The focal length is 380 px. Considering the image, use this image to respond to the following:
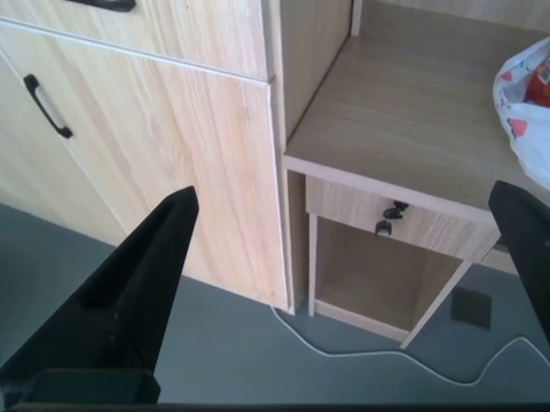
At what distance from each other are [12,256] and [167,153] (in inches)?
37.78

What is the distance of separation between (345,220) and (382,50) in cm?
31.1

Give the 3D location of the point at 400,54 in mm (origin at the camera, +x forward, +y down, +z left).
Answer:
(654, -266, -222)

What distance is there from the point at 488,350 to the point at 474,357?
0.155 ft

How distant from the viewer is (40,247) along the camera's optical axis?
51.40 inches

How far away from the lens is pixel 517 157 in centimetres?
48.4

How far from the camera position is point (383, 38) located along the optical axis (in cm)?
68.5

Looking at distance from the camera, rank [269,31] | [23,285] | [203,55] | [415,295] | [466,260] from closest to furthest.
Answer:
[269,31]
[203,55]
[466,260]
[415,295]
[23,285]

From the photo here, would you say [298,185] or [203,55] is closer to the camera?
[203,55]

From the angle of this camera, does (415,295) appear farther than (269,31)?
Yes

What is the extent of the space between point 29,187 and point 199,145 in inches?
26.16

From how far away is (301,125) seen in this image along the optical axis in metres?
0.562

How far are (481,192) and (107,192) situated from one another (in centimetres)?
73.5

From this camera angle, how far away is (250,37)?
1.347ft

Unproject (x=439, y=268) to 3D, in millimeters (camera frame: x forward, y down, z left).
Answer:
(798, 138, -361)

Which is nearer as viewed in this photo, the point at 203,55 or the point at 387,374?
the point at 203,55

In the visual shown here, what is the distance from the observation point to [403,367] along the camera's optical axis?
1.001 m

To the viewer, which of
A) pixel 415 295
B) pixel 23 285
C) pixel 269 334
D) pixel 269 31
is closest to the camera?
pixel 269 31

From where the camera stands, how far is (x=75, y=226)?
112.9cm

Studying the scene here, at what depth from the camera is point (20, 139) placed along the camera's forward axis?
81.6cm

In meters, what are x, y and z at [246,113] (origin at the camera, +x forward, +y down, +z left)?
(0.500, -0.118, 0.034)

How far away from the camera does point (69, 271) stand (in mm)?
1245

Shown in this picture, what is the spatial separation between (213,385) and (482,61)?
3.175 feet
